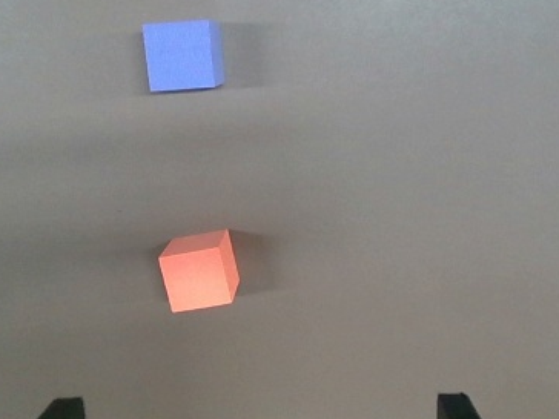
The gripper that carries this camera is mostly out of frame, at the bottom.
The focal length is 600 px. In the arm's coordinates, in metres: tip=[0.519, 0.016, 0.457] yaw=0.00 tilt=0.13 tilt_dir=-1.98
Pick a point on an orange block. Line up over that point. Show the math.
Orange block: at (197, 263)
Where the gripper would land: (309, 142)
Gap right in the image ≈ -0.109 m
Gap up in the image ≈ -0.110 m
Image right, in the arm's axes = (cos(yaw), sin(yaw)) = (cos(0.00), sin(0.00)) = (1.000, 0.000)
Image up, in the arm's axes = (-sin(yaw), cos(yaw)) = (0.000, 1.000)
Move = gap right · image right + gap up · image up = -0.109 · (1.000, 0.000) + (-0.110) · (0.000, 1.000) = (-0.109, -0.110) m
Target = tip + move = (0.519, 0.016) + (-0.109, -0.110) = (0.410, -0.094) m
Distance to move = √((-0.109)² + (-0.110)²) = 0.155 m
Lined up to begin with (within 0.02 m)? 0.155 ≥ 0.02, so no
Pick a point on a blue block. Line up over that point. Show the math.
Blue block: at (183, 51)
Where the gripper would land: (309, 142)
Gap right in the image ≈ -0.109 m
Gap up in the image ≈ 0.094 m
Image right, in the arm's axes = (cos(yaw), sin(yaw)) = (cos(0.00), sin(0.00)) = (1.000, 0.000)
Image up, in the arm's axes = (-sin(yaw), cos(yaw)) = (0.000, 1.000)
Move = gap right · image right + gap up · image up = -0.109 · (1.000, 0.000) + 0.094 · (0.000, 1.000) = (-0.109, 0.094) m
Target = tip + move = (0.519, 0.016) + (-0.109, 0.094) = (0.410, 0.110) m
Distance to move = √((-0.109)² + 0.094²) = 0.144 m
Lined up to begin with (within 0.02 m)? 0.144 ≥ 0.02, so no
